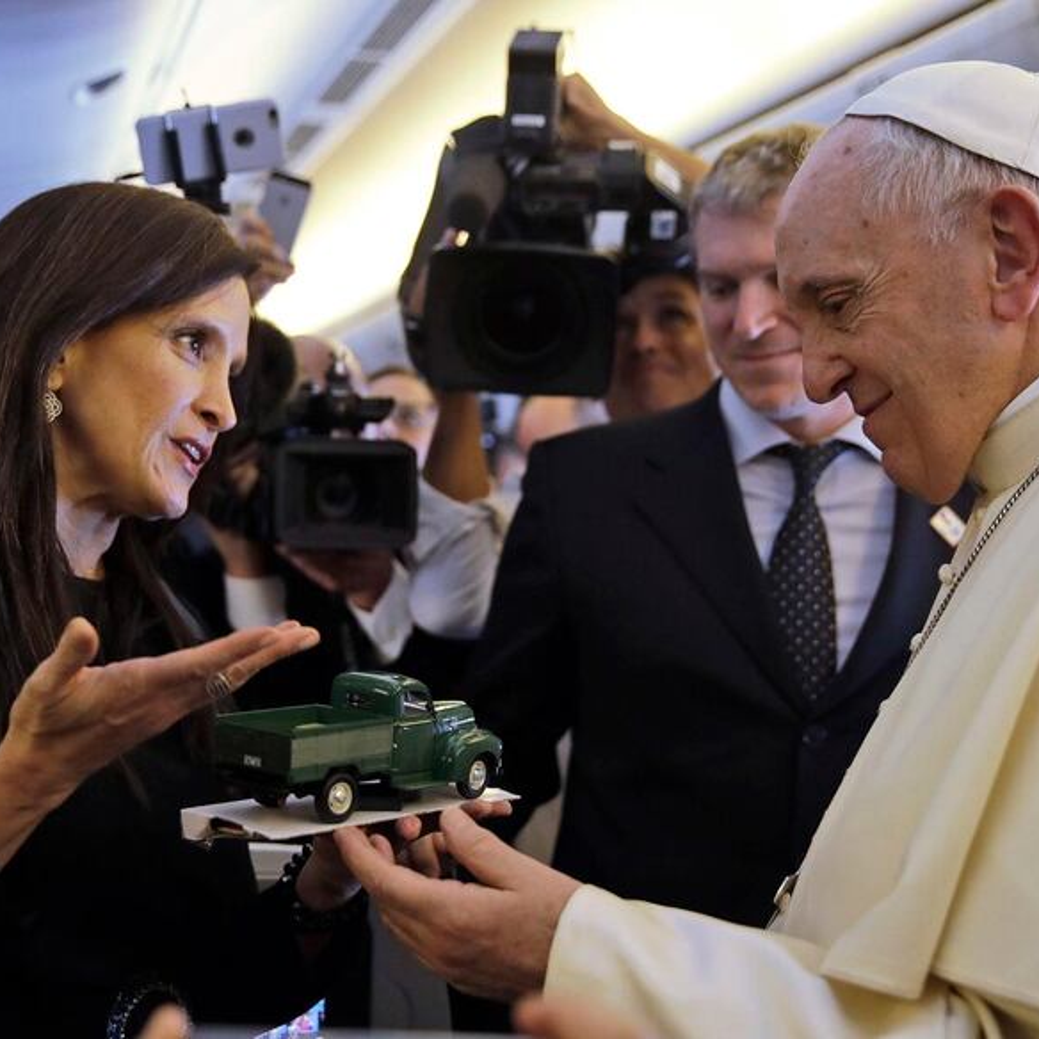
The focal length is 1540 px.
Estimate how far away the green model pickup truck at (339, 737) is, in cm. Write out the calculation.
Endpoints: (218, 769), (479, 724)
Real span ≈ 30.9 cm
Span in the image = √((479 - 218)² + (769 - 724)²) = 265 px
Distance from the camera = focal length · real span / span in the image = 1540 · 30.9 / 265 = 179.6 cm
